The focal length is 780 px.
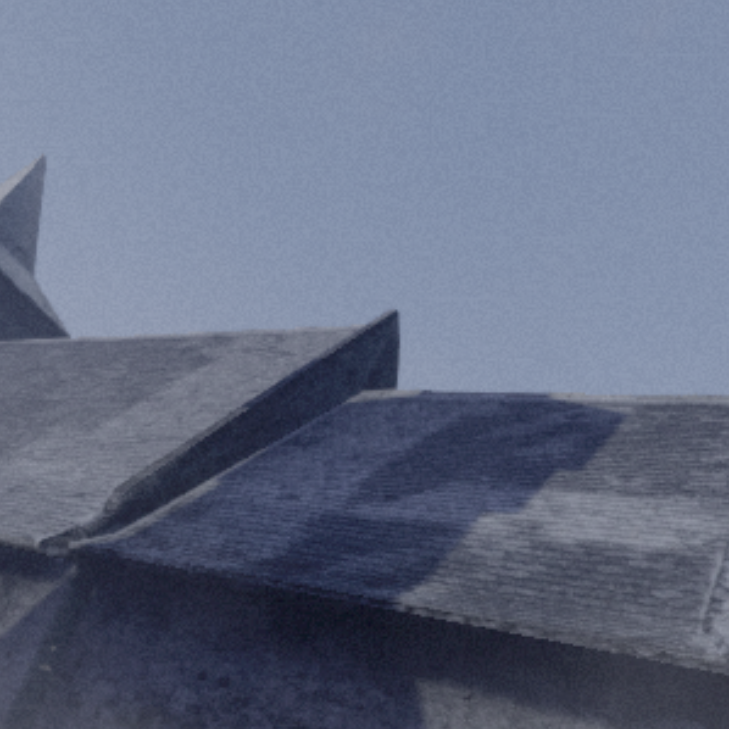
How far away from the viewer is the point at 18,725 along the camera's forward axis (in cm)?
700

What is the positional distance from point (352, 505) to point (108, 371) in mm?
7801

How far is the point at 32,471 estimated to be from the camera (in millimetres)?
9892

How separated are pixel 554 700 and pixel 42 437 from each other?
8579 millimetres

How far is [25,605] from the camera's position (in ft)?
25.1

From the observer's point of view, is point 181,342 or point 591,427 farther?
point 181,342

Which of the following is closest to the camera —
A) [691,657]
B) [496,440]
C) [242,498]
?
[691,657]

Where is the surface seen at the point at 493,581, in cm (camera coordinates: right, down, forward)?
(106, 181, 630)

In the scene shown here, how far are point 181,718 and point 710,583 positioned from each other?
4573mm

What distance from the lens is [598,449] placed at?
9.06 metres

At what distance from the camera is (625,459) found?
8.66m

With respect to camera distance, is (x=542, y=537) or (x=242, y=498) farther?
(x=242, y=498)

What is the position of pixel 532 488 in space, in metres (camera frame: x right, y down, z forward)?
(1.73, 1.34, 8.14)

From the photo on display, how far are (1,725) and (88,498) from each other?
269 cm

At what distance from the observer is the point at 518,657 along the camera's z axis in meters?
5.72

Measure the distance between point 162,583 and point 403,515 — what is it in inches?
101

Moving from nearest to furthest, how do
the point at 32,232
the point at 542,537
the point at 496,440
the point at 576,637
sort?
1. the point at 576,637
2. the point at 542,537
3. the point at 496,440
4. the point at 32,232

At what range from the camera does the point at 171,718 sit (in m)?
6.56

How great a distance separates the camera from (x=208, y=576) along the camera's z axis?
7.36 m

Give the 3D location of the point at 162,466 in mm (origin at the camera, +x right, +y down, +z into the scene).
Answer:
(-2370, 1224, 8876)

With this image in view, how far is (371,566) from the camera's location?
267 inches

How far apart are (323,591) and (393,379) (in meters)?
8.15

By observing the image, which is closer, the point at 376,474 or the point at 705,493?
the point at 705,493
